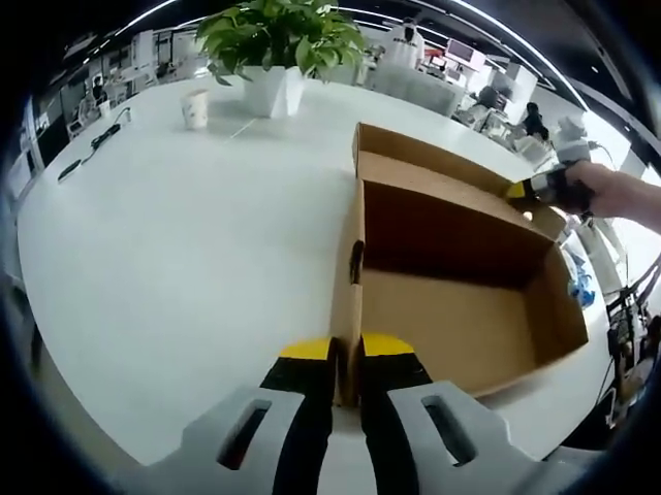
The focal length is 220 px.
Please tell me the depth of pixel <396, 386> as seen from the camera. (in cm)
6.3 cm
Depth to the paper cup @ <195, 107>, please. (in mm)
313 mm
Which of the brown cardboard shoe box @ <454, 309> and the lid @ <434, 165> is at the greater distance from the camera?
The lid
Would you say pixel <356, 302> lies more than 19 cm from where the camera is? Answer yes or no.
No
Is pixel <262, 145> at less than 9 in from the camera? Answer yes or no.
No
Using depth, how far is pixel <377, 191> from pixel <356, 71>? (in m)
3.214 m
